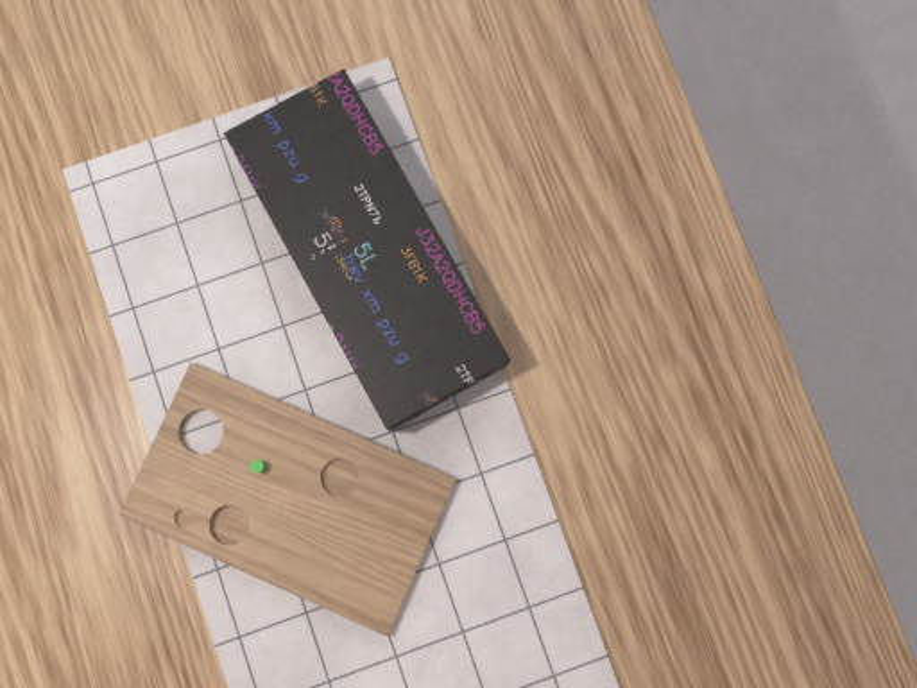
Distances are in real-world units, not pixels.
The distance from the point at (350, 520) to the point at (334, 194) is 22cm.
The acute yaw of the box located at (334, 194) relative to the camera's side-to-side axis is 61 deg.
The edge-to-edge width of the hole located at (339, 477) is 3cm.
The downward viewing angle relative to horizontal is 83 deg.
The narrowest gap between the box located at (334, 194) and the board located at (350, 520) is 1cm.
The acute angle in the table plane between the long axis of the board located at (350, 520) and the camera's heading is 66 deg.
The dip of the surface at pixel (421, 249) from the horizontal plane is 0 deg.
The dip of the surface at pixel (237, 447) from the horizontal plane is 0 deg.
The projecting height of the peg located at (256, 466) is 1cm.
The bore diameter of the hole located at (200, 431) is 3cm.
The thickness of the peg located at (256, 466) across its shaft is 1cm.
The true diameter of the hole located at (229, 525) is 3cm.
